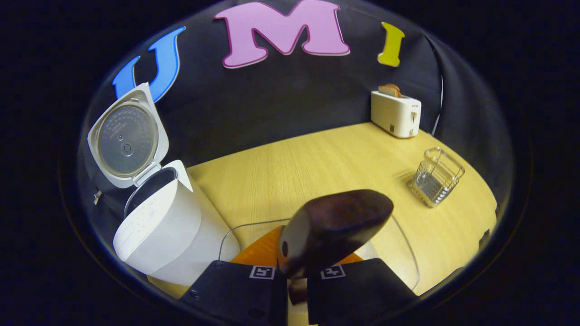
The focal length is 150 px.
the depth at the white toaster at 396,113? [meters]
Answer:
About 0.376 m.
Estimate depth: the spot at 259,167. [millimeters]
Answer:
About 445 mm.
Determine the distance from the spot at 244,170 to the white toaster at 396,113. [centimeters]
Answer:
About 56.7 cm.
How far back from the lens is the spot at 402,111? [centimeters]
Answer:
About 34.6 cm.
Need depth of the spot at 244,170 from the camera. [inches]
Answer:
About 17.5 in.
